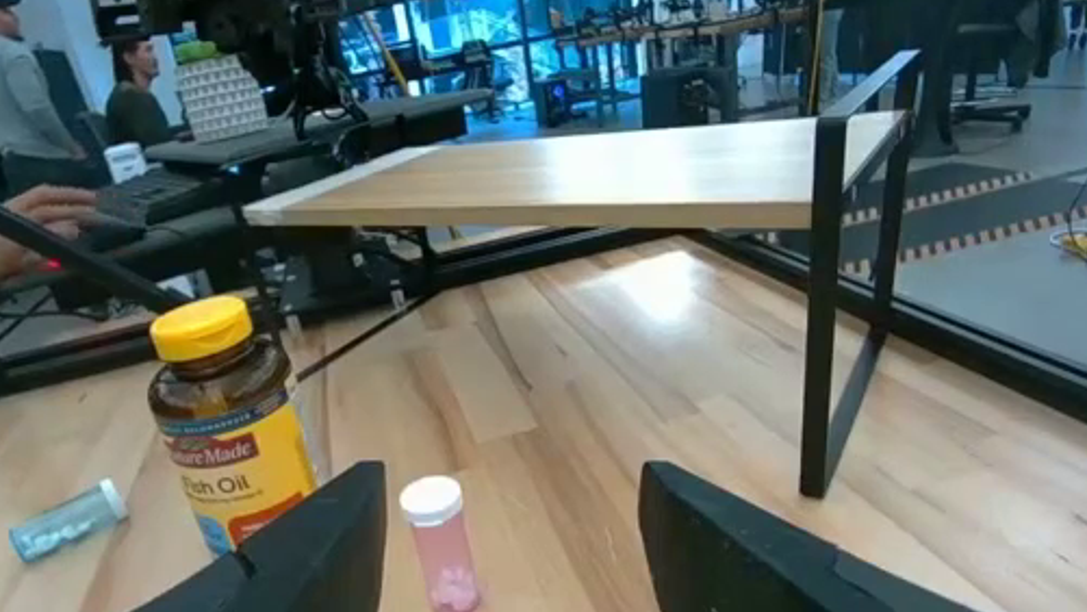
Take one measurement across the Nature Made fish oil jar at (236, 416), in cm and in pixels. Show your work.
Physical span ≈ 5.9 cm
Opposite edges: (165, 444), (288, 396)
Span in pixels = sqrt((288 - 165)^2 + (444 - 396)^2) = 132 px
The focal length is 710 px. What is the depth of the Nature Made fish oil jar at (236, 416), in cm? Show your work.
Depth = focal length * physical span / span in pixels = 710 * 5.9 / 132 = 31.7 cm
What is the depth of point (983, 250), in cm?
253.0
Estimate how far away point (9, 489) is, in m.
0.511
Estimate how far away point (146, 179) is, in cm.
128.5
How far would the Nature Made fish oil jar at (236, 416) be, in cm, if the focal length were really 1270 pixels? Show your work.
Depth = focal length * physical span / span in pixels = 1270 * 5.9 / 132 = 56.8 cm
